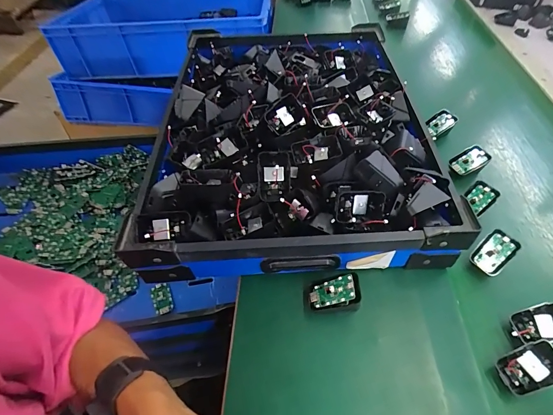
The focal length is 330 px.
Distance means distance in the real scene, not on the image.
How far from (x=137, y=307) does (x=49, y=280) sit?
0.891ft

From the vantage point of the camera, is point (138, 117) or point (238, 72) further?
point (138, 117)

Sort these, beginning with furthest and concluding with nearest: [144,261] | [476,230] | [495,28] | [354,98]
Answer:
1. [495,28]
2. [354,98]
3. [144,261]
4. [476,230]

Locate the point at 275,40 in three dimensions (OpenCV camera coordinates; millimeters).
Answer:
(-1, -395, 790)

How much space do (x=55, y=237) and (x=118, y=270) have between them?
0.157m

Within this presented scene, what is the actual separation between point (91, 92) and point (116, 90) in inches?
3.51

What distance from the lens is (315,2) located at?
1148 mm

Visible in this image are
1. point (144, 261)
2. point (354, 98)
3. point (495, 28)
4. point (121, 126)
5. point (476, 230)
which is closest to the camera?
point (476, 230)

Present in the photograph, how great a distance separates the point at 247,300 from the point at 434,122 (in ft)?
1.689

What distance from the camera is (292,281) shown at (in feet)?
1.508

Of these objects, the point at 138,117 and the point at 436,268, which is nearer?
the point at 436,268

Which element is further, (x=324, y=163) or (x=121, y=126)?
(x=121, y=126)

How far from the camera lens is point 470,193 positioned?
0.527 m

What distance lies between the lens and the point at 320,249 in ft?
1.380

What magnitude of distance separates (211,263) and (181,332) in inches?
6.89

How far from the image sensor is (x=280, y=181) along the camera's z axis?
473 millimetres

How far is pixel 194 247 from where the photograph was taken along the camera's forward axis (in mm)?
422

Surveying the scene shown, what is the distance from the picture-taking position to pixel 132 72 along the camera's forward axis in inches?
47.50

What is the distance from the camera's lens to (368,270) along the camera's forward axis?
1.502ft

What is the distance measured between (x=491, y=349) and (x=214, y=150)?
46.7 cm

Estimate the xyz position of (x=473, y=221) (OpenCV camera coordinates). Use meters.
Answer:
(0.250, 0.017, 0.399)

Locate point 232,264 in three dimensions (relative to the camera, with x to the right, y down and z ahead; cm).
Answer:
(-5.6, 7.5, 44.6)

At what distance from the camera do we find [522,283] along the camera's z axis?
430mm
